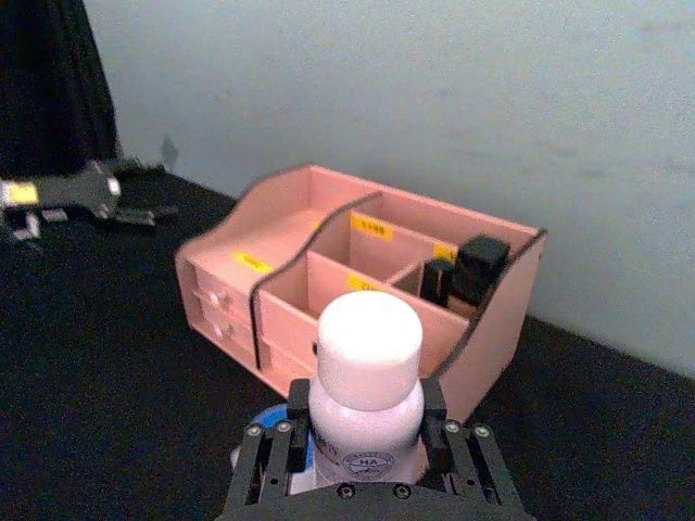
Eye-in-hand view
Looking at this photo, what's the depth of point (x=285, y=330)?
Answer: Looks like 0.346m.
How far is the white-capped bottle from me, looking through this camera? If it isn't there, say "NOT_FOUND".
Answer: 0.124m, roughly.
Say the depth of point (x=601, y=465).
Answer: 0.317m or so.
